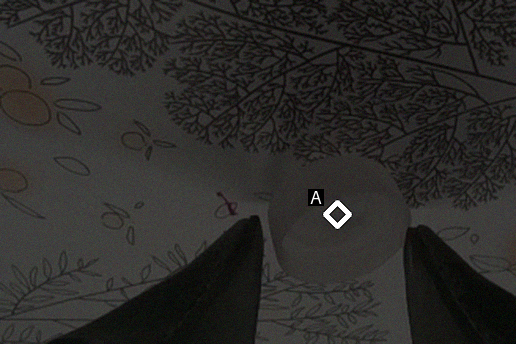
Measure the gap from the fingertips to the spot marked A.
About 1.0 cm straight-line.
